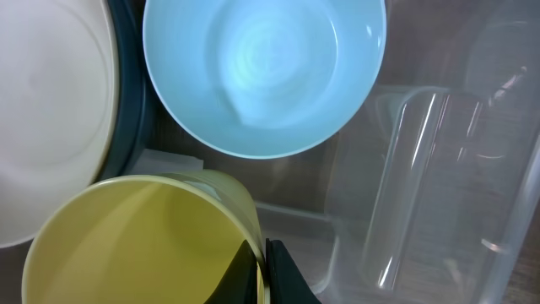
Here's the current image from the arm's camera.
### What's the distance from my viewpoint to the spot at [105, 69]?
Around 0.183 metres

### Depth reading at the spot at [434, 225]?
Around 0.209 metres

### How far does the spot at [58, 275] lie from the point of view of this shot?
Around 0.101 metres

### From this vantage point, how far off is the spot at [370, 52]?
Around 0.138 metres

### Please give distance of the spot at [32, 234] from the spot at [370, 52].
Around 0.215 metres

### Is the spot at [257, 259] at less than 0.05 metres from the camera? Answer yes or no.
No

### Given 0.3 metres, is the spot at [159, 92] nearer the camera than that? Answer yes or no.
Yes

